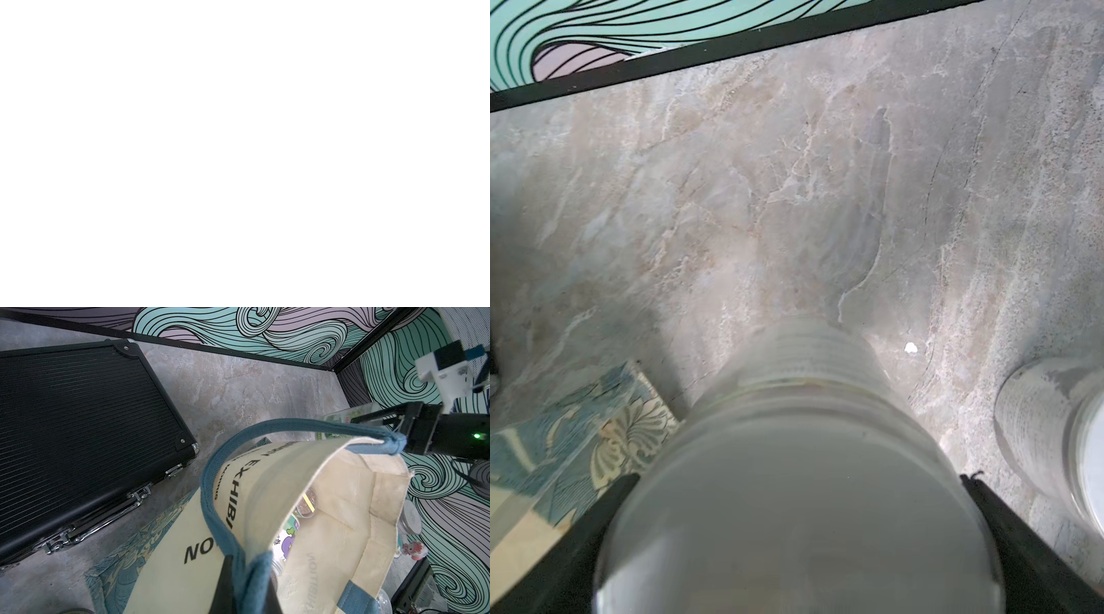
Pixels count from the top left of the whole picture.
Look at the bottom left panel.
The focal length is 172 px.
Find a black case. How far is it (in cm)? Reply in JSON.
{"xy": [79, 440], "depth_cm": 20.7}
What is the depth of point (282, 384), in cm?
52.9
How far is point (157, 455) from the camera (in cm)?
24.4
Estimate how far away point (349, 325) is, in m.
0.567
